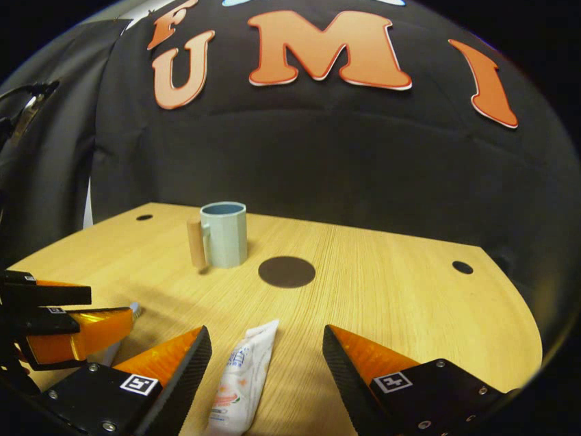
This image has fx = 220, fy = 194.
Tell me how wide the cup is. (Unit: millimeters) -> approximately 93 mm
Nearer to camera: the white toothpaste tube, or the desk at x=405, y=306? -> the white toothpaste tube
Work out how far the cup at x=224, y=234 is from the desk. (Unit: millimeters) -> approximately 308 mm
